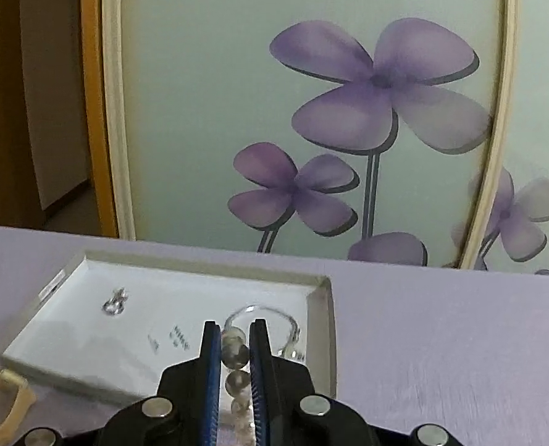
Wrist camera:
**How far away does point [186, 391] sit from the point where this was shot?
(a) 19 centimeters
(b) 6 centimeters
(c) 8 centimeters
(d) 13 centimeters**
(c)

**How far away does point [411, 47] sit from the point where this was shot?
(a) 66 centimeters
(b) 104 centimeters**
(a)

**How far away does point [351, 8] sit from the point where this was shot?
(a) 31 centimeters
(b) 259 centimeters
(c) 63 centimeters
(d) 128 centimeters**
(c)

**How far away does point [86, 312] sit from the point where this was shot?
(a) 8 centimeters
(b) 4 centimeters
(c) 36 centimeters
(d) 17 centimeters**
(c)

